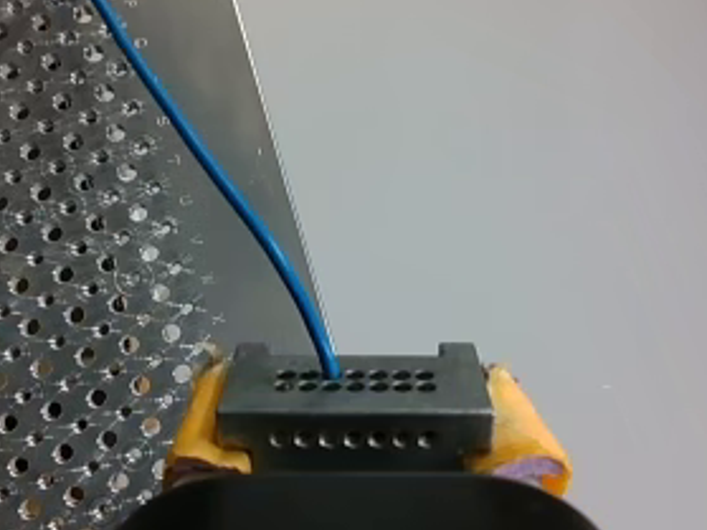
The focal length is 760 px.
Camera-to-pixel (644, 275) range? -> Approx. 455 millimetres
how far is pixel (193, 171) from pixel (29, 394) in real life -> Approx. 129 millimetres
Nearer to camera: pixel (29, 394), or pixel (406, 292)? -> Pixel (29, 394)
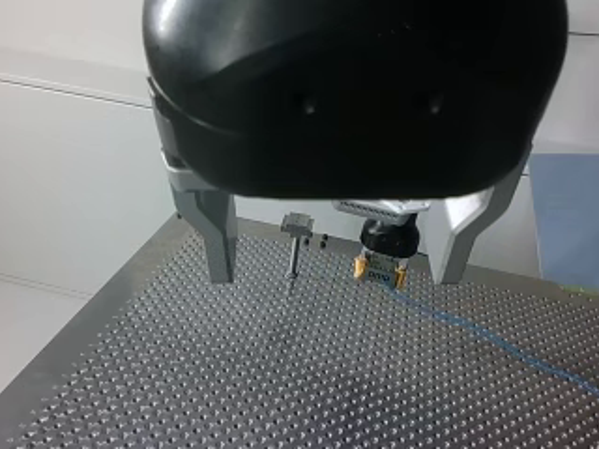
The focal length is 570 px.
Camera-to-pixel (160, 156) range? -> Approx. 1562 millimetres
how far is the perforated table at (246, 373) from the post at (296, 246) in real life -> Approx. 248 millimetres
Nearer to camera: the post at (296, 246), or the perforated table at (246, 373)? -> The perforated table
